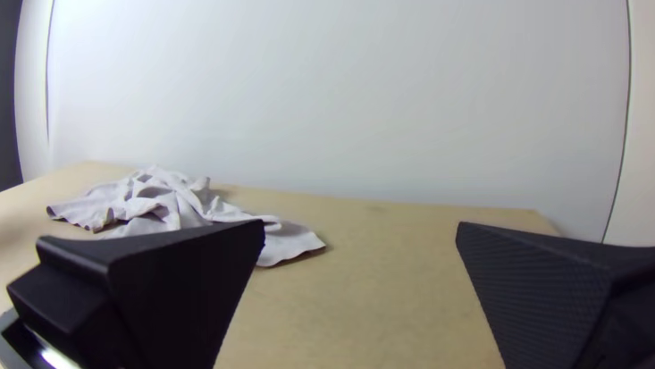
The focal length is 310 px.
The camera is separated from the spot at pixel 222,44 by 58.4 cm.
Between the spot at pixel 323,306 and the spot at pixel 115,218, the more distant from the lens is the spot at pixel 115,218.
Given the spot at pixel 443,287 and the spot at pixel 380,249, the farther one from the lens is the spot at pixel 380,249.
The spot at pixel 149,230 and the spot at pixel 380,249 sit about 32.9 cm from each other.
